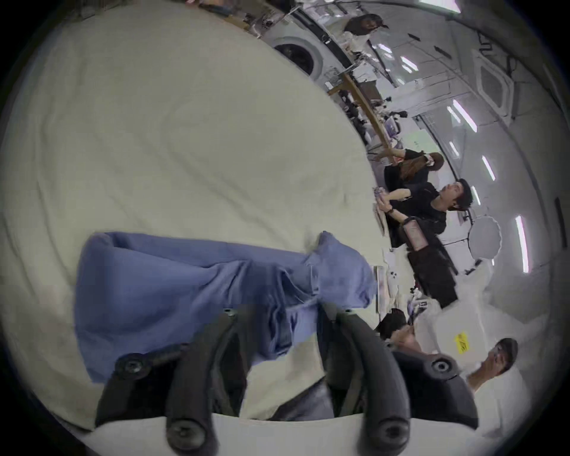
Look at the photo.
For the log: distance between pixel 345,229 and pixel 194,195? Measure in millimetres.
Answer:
335 millimetres.
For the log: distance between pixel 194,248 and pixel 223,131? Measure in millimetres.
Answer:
159 millimetres.
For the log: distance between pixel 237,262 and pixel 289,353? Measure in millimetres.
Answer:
149 millimetres.
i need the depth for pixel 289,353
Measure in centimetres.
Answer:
19.1 centimetres.
